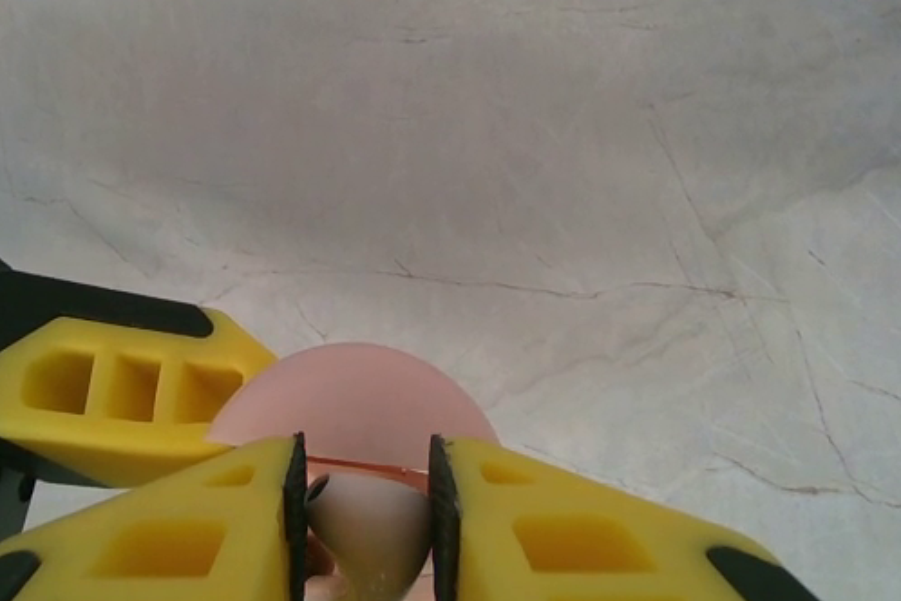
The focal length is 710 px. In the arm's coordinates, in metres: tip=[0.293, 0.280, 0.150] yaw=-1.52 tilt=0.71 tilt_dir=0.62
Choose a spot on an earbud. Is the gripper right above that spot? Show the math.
Earbud: pixel (369, 551)
Where the gripper would land: (368, 475)
Error right in the image ≈ 0.002 m
Error up in the image ≈ -0.008 m
Image right, in the arm's axes = (cos(yaw), sin(yaw)) = (cos(-1.52), sin(-1.52)) = (0.051, -0.999)
Image up, in the arm's axes = (-sin(yaw), cos(yaw)) = (0.999, 0.051)
Move = error right · image right + error up · image up = 0.002 · (0.051, -0.999) + (-0.008) · (0.999, 0.051) = (-0.008, -0.002) m
Goal = tip + move = (0.293, 0.280) + (-0.008, -0.002) = (0.285, 0.278) m
Distance to move = √((-0.008)² + (-0.002)²) = 0.008 m
Lined up (within 0.02 m)? 0.008 < 0.02, so yes
